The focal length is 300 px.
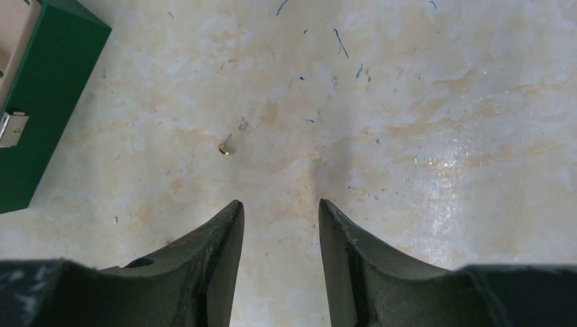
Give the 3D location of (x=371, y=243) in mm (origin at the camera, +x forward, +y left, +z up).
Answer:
(91, -26, -24)

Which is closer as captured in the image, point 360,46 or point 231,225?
point 231,225

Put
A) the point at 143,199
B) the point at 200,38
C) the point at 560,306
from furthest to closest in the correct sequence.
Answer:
the point at 143,199 → the point at 200,38 → the point at 560,306

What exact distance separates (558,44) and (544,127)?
0.170 feet

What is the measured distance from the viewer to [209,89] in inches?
10.00

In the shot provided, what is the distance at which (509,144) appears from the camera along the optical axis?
0.646 ft

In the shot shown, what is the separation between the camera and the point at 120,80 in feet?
0.913

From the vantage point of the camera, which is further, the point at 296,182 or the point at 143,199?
the point at 143,199

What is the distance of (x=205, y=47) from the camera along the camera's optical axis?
0.251 m

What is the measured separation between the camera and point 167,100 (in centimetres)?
26.7

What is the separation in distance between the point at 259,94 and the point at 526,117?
0.625 ft

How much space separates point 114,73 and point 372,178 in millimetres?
257

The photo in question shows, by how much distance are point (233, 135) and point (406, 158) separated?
14.0 cm

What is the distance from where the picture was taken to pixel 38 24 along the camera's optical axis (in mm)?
225

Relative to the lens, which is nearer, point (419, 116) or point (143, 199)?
point (419, 116)

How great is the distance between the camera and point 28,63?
235 millimetres

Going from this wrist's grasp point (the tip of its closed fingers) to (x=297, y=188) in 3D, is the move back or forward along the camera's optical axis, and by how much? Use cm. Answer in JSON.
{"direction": "forward", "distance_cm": 9.3}

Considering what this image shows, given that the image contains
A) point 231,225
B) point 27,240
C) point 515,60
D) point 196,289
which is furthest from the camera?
point 27,240

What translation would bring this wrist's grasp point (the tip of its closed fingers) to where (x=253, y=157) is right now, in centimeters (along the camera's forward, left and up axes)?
(10.0, 2.6, 2.8)

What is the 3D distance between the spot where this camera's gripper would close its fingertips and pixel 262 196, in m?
0.104

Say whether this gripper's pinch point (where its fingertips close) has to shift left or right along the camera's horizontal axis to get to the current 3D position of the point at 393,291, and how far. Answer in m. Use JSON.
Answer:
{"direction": "right", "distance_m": 0.021}

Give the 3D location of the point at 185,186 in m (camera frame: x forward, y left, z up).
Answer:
(0.271, 0.095, -0.019)

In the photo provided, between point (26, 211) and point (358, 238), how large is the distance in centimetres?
40.3

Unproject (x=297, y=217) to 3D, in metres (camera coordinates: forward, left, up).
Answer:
(0.244, -0.007, -0.043)

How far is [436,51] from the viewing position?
203 millimetres

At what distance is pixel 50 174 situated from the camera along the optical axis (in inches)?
12.46

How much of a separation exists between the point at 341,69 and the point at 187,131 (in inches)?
5.65
